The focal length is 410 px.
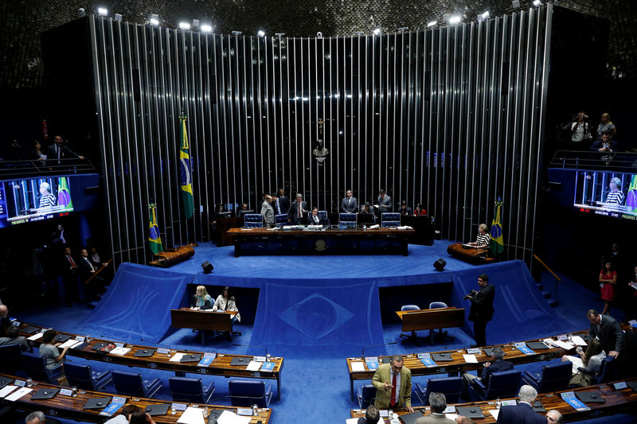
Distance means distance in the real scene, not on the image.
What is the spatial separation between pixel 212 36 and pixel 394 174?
302 inches

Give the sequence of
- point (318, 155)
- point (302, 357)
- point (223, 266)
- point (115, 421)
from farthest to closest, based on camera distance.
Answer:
point (318, 155) > point (223, 266) > point (302, 357) > point (115, 421)

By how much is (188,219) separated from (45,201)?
173 inches

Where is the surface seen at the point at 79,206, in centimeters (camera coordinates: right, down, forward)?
(-622, -14, 1075)

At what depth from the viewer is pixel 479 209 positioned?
41.3ft

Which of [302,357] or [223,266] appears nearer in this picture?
[302,357]

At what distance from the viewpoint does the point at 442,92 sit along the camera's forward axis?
13469 mm

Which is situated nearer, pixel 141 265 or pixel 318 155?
pixel 141 265

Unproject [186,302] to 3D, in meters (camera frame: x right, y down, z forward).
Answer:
(-3.13, 2.15, 9.81)

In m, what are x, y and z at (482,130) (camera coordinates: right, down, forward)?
(5.00, -2.50, 12.62)

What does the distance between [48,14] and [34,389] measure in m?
11.1

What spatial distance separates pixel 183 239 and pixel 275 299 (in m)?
5.71

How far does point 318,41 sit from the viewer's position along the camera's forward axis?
573 inches

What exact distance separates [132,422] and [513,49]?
1240cm

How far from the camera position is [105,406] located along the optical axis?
543cm

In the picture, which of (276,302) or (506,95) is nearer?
(276,302)

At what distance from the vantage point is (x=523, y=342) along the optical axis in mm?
6938

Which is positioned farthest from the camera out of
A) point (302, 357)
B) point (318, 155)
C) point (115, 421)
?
point (318, 155)

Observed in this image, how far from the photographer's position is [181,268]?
1067 cm

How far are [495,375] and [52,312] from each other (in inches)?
400

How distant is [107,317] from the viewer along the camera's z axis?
978 cm

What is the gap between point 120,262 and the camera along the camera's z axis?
1172 cm

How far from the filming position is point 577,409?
520 cm
